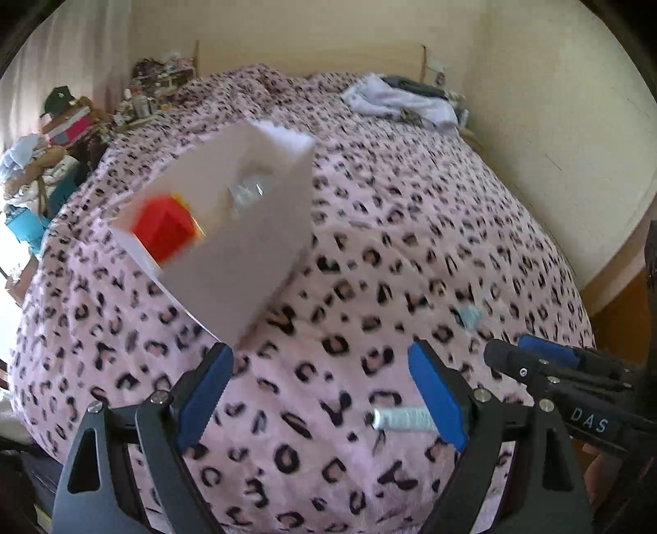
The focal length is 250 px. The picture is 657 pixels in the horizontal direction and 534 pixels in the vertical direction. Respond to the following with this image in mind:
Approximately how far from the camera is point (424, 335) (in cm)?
33.2

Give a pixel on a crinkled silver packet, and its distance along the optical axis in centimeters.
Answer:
(251, 191), 30.6 centimeters

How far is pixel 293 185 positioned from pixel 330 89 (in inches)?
45.29

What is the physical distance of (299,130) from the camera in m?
0.656

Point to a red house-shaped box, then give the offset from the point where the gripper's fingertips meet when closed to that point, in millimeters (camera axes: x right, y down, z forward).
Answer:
(164, 228), offset (-141, -77, 62)

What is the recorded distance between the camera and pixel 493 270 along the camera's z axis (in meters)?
0.406

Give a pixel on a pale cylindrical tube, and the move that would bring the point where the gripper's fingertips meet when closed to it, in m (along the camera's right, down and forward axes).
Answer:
(400, 419), offset (0.094, 0.136, 0.126)

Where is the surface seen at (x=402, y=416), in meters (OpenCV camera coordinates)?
(0.096, 0.168, 0.258)

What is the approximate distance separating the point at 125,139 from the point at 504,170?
77.36 inches

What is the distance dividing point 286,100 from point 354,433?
1.167 metres

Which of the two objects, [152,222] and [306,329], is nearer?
[152,222]

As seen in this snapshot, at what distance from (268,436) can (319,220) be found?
0.344 metres

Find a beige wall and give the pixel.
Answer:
(554,123)

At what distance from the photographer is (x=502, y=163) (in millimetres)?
1192

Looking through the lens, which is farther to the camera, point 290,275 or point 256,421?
point 290,275

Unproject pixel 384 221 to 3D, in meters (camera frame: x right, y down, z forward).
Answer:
(0.118, -0.102, 0.460)

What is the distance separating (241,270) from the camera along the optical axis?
0.240 meters

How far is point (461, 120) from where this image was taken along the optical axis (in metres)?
1.411

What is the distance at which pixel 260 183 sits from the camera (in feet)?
0.994

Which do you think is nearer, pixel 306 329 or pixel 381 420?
pixel 381 420

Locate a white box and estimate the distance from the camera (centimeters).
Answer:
(246, 262), 24.0 centimeters

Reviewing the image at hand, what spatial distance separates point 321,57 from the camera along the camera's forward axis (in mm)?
1212
